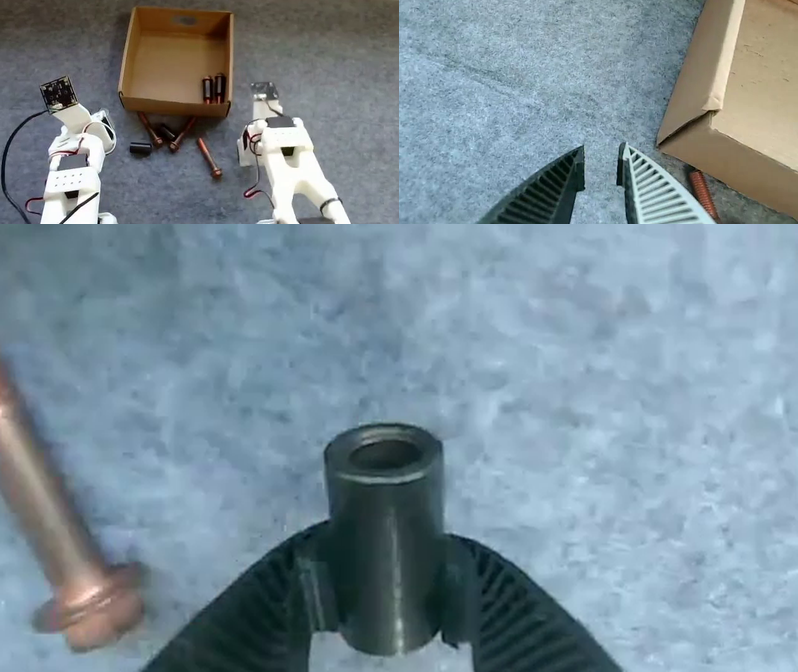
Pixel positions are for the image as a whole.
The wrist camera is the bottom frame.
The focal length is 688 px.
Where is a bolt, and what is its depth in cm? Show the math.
Location: (33, 509)
Edges: (5, 365), (105, 643)
Span in pixels = sqrt((105 - 5)^2 + (643 - 365)^2) = 295 px
Actual span: about 5.2 cm
Distance = focal length * actual span / span in pixels = 688 * 5.2 / 295 = 12.1 cm
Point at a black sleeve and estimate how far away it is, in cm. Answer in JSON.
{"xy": [385, 538], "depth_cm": 10.2}
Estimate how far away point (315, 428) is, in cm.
12.6
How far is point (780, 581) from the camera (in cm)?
13.6
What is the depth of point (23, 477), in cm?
12.1
